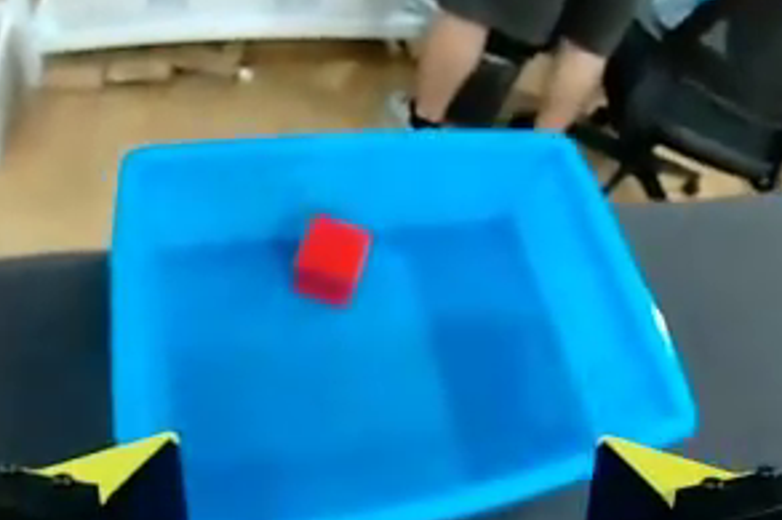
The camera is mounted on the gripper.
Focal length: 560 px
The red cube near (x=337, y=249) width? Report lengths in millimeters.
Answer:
31
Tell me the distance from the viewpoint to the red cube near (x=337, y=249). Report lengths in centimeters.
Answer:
26.4
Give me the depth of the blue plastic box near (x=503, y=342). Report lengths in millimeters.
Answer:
292
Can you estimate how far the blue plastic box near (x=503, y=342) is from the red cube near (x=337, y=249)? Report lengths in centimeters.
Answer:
10.3
